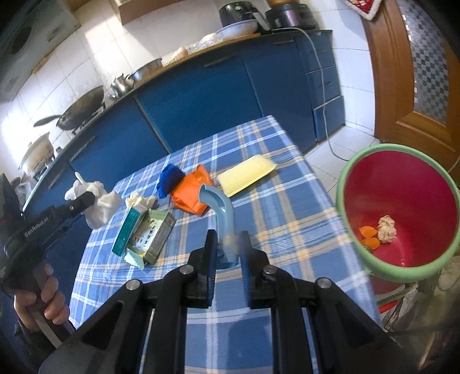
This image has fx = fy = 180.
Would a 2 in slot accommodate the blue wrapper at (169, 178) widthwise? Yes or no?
Yes.
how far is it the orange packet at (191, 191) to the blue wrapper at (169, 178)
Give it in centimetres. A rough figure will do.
Roughly 5 cm in a straight line.
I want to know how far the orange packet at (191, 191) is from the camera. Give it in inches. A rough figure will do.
It's about 11 in away.
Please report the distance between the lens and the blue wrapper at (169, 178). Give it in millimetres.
About 284 mm from the camera.
